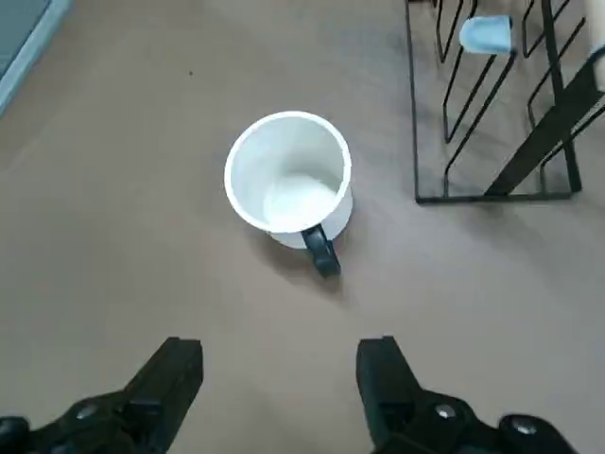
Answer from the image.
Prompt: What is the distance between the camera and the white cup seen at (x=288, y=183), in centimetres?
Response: It's roughly 35.0 centimetres from the lens.

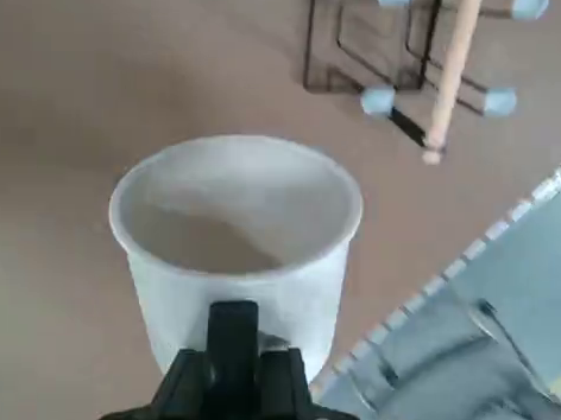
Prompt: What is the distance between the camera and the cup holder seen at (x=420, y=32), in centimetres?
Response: It's roughly 48.6 centimetres from the lens.

